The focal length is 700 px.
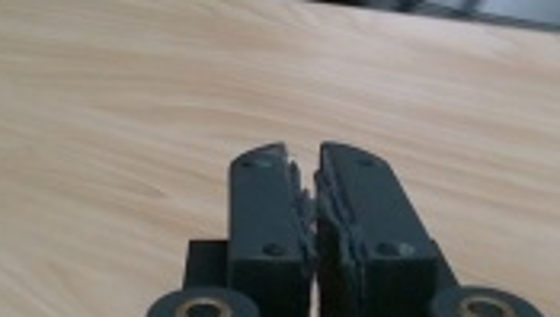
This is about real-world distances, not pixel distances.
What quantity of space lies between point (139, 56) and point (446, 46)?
19.6cm

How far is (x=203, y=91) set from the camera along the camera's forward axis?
16.29 inches

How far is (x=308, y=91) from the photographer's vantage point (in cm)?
39.5

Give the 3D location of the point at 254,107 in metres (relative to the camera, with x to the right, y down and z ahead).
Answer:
(-0.015, -0.029, 0.391)

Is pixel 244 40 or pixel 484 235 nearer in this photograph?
pixel 484 235

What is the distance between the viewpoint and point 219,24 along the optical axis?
1.550 ft

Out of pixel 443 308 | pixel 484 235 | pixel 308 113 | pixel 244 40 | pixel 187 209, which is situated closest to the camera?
pixel 443 308

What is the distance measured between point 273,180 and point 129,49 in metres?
0.393

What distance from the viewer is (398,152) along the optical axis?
1.124 ft

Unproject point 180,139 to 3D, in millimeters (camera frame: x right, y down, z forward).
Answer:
(-55, -11, 381)

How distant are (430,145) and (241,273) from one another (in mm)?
276

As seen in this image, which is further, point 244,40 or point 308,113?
point 244,40

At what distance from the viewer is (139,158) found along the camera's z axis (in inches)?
14.77

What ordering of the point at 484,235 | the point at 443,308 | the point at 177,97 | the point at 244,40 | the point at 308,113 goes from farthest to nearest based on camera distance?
the point at 244,40, the point at 177,97, the point at 308,113, the point at 484,235, the point at 443,308

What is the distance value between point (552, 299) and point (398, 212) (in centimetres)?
20.4

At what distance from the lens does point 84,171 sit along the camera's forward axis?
376 millimetres

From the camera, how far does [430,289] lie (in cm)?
7.7

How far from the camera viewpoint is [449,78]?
380mm

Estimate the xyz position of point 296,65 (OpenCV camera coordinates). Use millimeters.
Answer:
(9, -55, 417)

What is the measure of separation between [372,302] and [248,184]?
26 mm

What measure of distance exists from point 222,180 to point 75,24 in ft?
0.766

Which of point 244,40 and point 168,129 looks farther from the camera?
point 244,40

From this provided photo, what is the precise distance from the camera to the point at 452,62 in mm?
391
